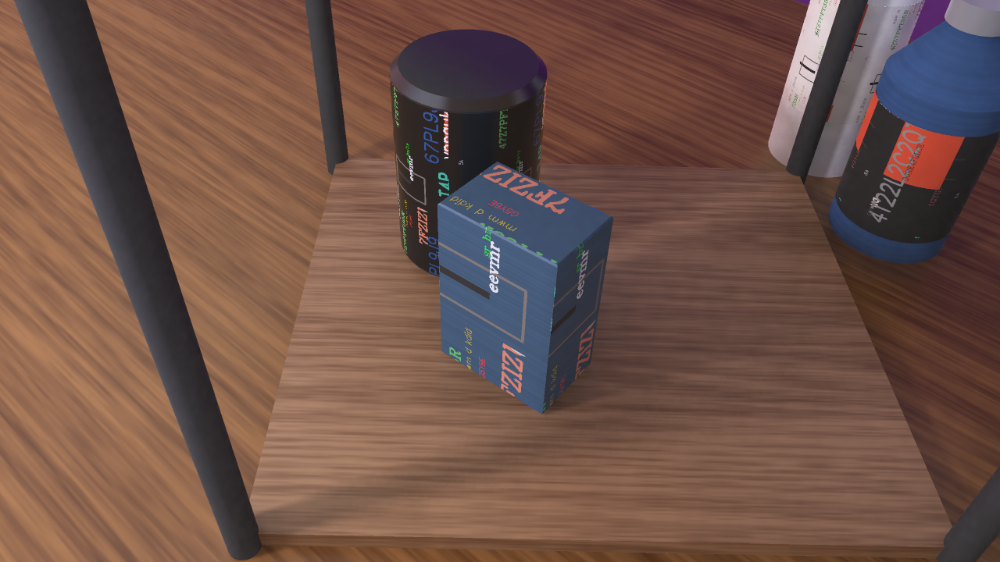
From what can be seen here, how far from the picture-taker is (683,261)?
45.5 centimetres

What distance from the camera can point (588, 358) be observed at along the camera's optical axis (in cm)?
39.3

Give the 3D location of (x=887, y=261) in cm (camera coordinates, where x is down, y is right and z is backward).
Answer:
(-1.1, 22.2, -47.4)

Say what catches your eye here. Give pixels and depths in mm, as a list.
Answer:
- can [460,122]: 366 mm
- box [520,282]: 333 mm

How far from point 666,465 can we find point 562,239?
0.112 metres

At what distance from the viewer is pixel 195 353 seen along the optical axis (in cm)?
25.3

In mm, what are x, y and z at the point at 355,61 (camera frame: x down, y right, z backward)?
(-165, -109, -623)

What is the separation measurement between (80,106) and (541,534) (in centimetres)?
23.1

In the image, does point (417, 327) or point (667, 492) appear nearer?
point (667, 492)

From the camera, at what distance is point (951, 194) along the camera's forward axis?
441mm

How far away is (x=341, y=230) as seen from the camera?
18.34 inches

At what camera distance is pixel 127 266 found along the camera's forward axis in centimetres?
22.2

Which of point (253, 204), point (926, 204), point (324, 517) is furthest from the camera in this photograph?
point (253, 204)

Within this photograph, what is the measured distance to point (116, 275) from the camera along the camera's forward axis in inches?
17.59

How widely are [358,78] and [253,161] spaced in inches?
4.68

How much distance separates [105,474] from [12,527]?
3.8 centimetres

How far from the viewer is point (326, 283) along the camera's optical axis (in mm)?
434

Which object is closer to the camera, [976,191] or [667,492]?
[667,492]
